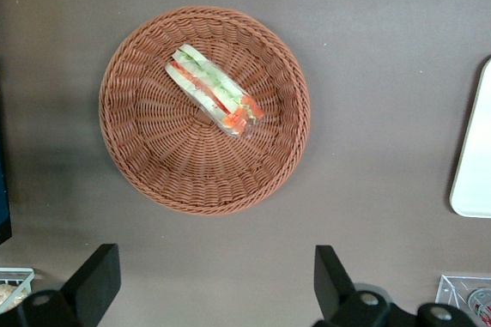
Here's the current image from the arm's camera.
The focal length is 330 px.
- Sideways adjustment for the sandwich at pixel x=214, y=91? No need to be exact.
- 2 cm to the left
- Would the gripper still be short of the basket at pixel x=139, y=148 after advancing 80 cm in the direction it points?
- No
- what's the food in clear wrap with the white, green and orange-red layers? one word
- sandwich
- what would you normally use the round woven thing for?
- holding food or small items
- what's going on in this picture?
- a wrapped sandwich sits in a round brown wicker basket on a grey surface, with black gripper fingers at the bottom and a few other things partly visible at the edges.
